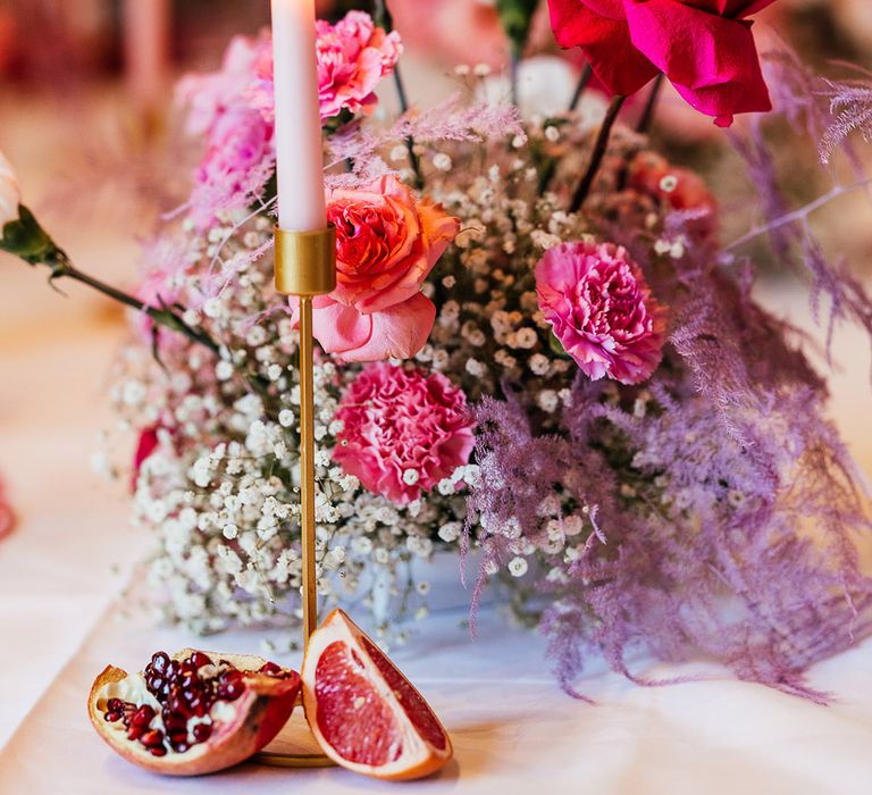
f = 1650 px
Tell me the actual length of the halved pomegranate at x=192, y=710. Answer in a sentence. The true length of the halved pomegranate at x=192, y=710, not its pixel size, is 3.0 inches.
Tell me the actual length of the magenta carnation at x=340, y=66. Answer in a sentence. The true length of the magenta carnation at x=340, y=66, not its pixel size, is 2.6 inches.
Tell me the actual length of the gold candlestick holder at x=305, y=281. Answer in a sentence. The true length of the gold candlestick holder at x=305, y=281, not its pixel size, is 7.7 inches.
What's the minimum gripper opening that fits around the grapefruit wedge at x=368, y=708? Answer in a sentence. To grasp the grapefruit wedge at x=368, y=708, the gripper must open about 1.6 inches.
